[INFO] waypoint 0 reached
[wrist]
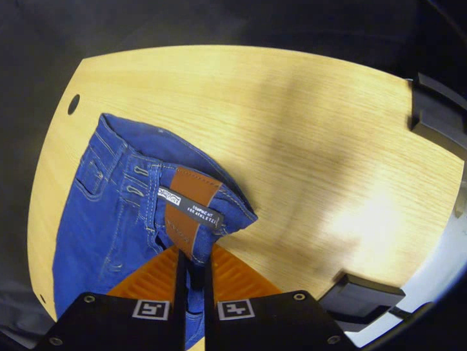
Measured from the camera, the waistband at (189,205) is 13.0 centimeters away.
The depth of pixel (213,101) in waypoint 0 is 20.1 centimeters.
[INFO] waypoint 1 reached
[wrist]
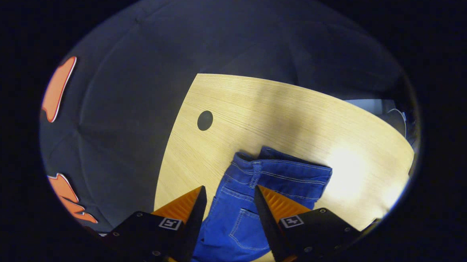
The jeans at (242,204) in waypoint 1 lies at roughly 20.9 centimeters from the camera.
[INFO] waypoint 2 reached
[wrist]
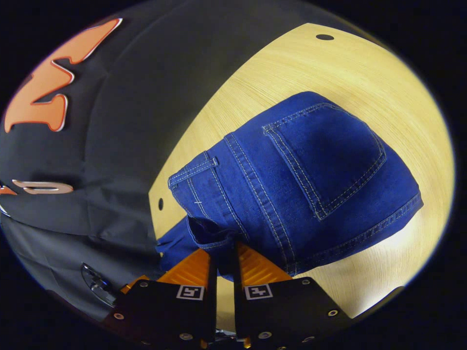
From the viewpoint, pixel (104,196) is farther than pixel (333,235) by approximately 39.6 centimeters.
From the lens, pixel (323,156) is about 12.5 centimeters away.
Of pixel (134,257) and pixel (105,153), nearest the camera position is pixel (105,153).
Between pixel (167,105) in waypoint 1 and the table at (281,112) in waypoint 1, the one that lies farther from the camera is pixel (167,105) in waypoint 1.
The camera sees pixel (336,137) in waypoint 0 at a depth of 15.5 centimeters.
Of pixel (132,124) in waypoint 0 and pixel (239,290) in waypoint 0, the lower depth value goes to pixel (239,290) in waypoint 0.
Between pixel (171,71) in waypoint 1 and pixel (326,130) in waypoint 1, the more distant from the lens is pixel (171,71) in waypoint 1.
